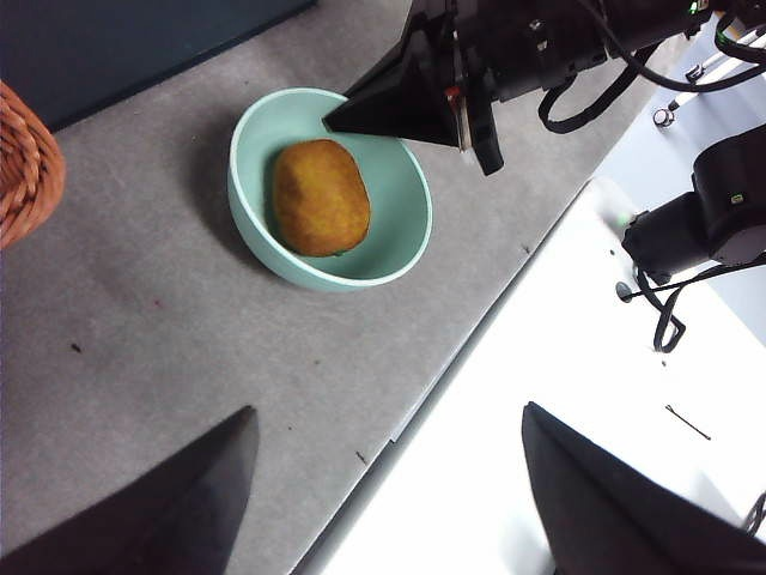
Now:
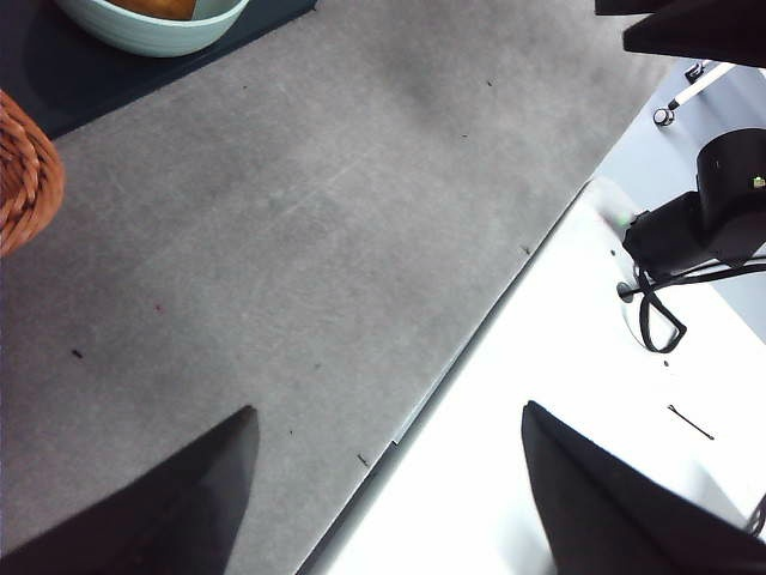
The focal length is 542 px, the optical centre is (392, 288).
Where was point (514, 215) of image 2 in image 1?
[514, 213]
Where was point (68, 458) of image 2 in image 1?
[67, 452]
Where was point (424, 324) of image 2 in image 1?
[423, 321]
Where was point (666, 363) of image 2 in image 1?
[663, 363]
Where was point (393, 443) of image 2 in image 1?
[391, 441]
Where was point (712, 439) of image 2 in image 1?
[709, 439]
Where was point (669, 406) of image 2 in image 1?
[667, 406]
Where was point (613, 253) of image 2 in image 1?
[612, 253]
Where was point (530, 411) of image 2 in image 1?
on the gripper
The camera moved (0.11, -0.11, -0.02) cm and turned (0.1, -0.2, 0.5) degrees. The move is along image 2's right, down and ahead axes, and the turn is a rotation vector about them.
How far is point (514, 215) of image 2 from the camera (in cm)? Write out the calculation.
Same point in image 1: (514, 213)
Lens distortion: small
Corrected for the turn = (514, 213) rotated by (-0.1, 0.2, -0.5) degrees = (515, 213)
Shift in y = 213 - 215 = -2 px, too small to triangulate
Depth ≈ 44.5 cm
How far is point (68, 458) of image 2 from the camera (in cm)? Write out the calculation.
Same point in image 1: (67, 452)
Lens distortion: small
Corrected for the turn = (67, 452) rotated by (-0.1, 0.2, -0.5) degrees = (71, 456)
Shift in x = 71 - 68 = 3 px, too small to triangulate
Depth ≈ 24.6 cm
